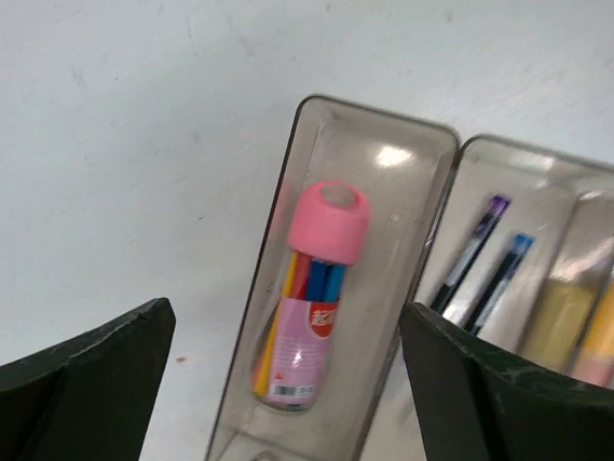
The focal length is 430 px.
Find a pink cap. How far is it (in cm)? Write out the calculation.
Position in the image: (328, 227)
Edges: (295, 209), (366, 232)
Size in pixels = √((366 − 295)² + (232 − 209)²) = 75 px
Real size ≈ 4.1 cm
Depth = focal length × real size / size in pixels = 430 × 4.1 / 75 = 23.5 cm
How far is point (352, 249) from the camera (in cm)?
23.2
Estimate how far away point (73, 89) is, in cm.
28.8
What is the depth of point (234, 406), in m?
0.30
